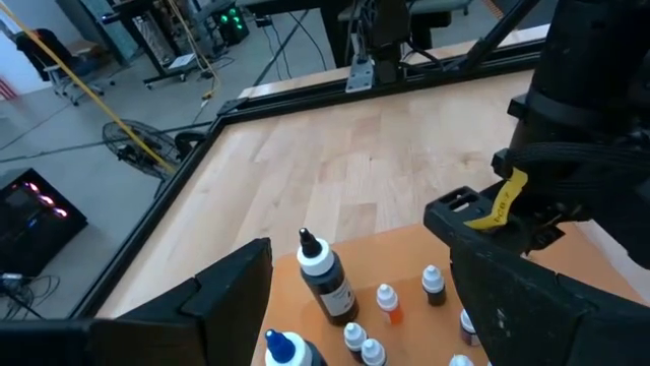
Q: What's the distance between the gripper's fingertips and the blue-capped bottle at (291, 351)? Report lengths in m. Just the number.
A: 0.122
Q: Move the jaws to point at the white cap at (432, 276): how far each way? Report lengths in m. Just the number. Use signs: + is right and down.
A: [0.081, 0.117]
Q: How much does the wrist need to advance for the fingertips to be even with the white cap at (432, 276)? Report lengths in m. Just the number.
A: 0.148
